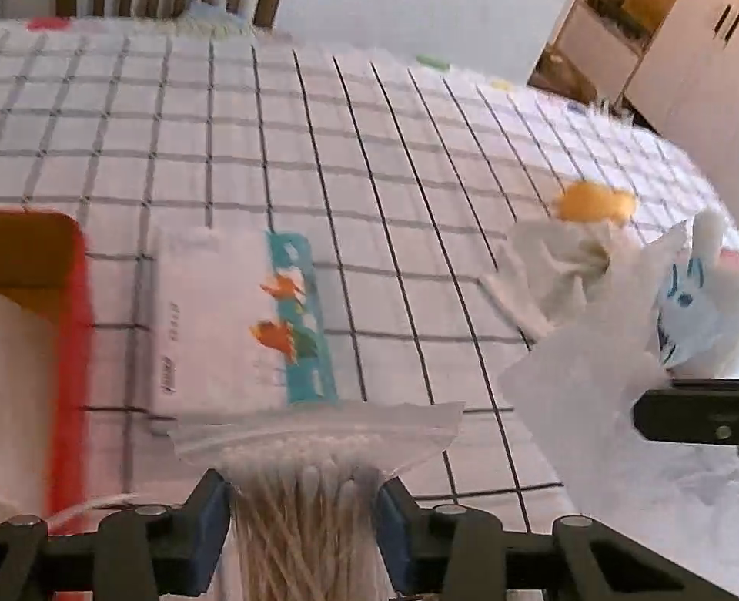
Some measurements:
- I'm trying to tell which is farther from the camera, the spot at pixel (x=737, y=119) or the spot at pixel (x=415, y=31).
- the spot at pixel (x=737, y=119)
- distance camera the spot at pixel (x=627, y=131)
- 0.647 m
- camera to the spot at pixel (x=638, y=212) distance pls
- 0.519 m
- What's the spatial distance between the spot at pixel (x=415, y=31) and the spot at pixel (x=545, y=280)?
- 1.063 m
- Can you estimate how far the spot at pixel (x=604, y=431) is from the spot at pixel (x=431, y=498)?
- 0.094 m
